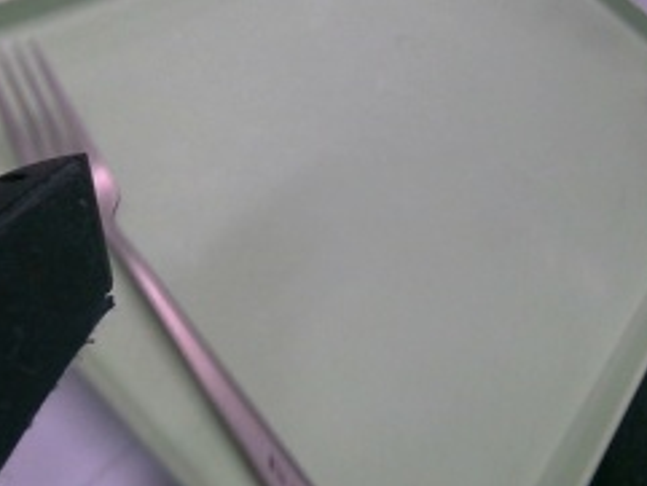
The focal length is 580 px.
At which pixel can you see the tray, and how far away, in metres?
(430, 162), 0.254 metres

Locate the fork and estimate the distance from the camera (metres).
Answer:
(157, 302), 0.190 metres

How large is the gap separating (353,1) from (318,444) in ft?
0.707

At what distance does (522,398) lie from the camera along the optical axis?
210 mm

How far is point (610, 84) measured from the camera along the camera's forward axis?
0.325 metres

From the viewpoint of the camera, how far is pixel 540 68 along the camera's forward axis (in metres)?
0.313

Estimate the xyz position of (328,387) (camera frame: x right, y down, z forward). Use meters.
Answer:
(0.002, 0.047, 0.192)

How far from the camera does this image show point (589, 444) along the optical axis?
202 millimetres

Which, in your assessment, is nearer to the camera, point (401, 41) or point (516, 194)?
point (516, 194)

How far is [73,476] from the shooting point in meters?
0.163

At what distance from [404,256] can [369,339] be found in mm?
39

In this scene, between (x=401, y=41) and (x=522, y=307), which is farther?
(x=401, y=41)

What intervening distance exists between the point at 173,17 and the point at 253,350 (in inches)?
5.94

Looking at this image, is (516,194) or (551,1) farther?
(551,1)

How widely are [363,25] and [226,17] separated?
0.223 ft

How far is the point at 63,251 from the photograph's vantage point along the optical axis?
0.080 meters

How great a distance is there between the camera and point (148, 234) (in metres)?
0.201

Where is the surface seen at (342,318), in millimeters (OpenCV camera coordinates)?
(7, 26, 205)

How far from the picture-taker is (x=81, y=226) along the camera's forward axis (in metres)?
0.084
